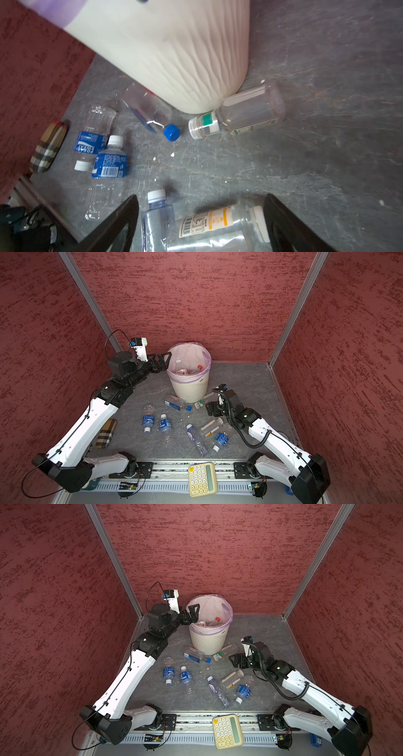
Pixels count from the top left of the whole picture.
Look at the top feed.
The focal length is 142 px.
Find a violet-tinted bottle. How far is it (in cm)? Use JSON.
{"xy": [156, 215], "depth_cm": 23.5}
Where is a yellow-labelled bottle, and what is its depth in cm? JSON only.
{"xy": [218, 220], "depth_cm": 19.9}
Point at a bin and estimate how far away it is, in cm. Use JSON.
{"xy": [174, 54], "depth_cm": 15.6}
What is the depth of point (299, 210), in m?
0.21
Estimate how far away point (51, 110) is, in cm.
54.4
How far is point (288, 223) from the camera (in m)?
0.07
